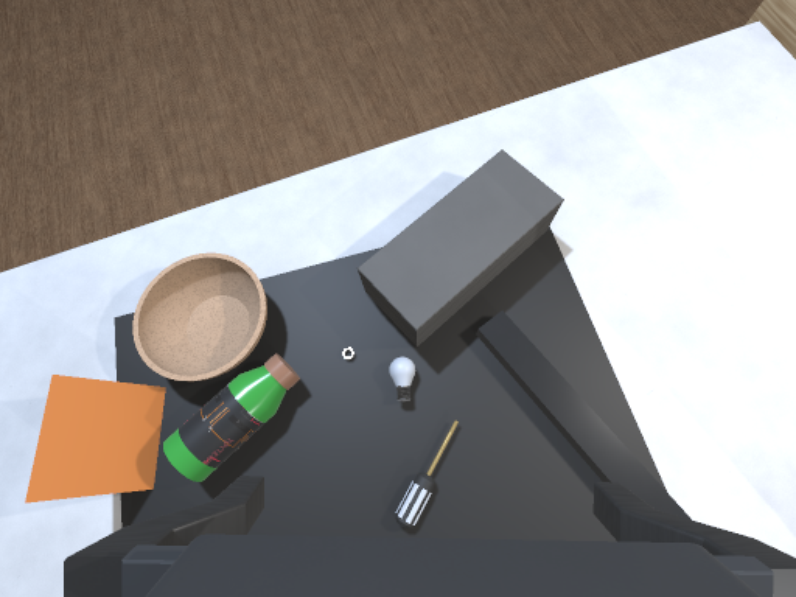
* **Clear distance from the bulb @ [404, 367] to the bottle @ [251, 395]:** 7.6 centimetres
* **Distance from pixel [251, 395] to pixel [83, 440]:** 12.3 centimetres
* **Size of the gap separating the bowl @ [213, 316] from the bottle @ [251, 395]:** 0.7 centimetres
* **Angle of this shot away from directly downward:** 20°
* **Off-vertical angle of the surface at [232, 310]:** 90°
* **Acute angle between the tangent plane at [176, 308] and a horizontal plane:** 48°
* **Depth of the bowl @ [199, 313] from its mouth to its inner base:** 3.6 centimetres
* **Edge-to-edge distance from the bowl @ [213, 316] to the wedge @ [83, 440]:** 2.2 centimetres
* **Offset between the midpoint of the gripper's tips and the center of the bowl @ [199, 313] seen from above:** 22.7 centimetres
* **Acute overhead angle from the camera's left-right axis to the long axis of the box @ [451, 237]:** 42°
